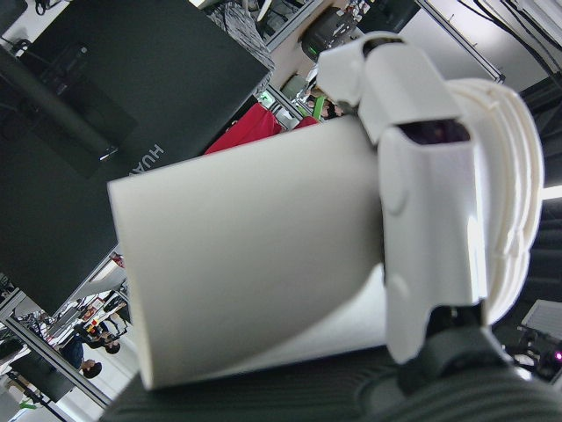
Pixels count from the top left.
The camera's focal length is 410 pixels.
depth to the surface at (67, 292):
637 mm.
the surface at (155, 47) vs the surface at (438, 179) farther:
The surface at (155, 47).
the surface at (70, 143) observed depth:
639 mm.
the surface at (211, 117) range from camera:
654 mm.
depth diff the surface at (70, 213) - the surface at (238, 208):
537 mm.
